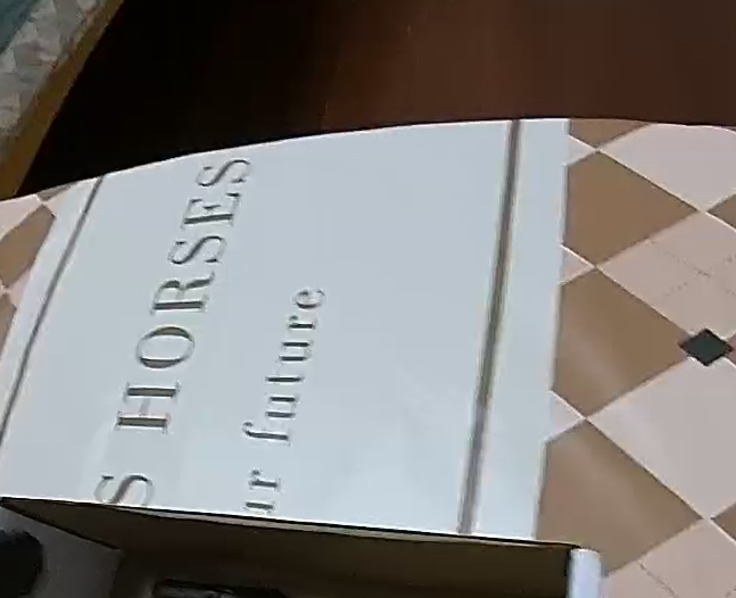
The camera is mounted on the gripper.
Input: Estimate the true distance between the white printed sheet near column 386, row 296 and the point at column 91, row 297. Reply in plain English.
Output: Going straight from the white printed sheet near column 386, row 296 to the point at column 91, row 297 covers 15.3cm.
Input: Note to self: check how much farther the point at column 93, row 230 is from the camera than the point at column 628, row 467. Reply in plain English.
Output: Behind the point at column 628, row 467, at a greater camera distance, sits the point at column 93, row 230, by 14.8cm.
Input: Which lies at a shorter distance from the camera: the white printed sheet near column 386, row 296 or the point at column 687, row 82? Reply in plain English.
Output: In this photo, of the white printed sheet near column 386, row 296 and the point at column 687, row 82, the one closer to the camera is the white printed sheet near column 386, row 296.
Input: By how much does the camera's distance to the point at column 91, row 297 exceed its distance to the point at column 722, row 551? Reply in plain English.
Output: The point at column 91, row 297 is farther from the camera than the point at column 722, row 551 by 14.4cm.
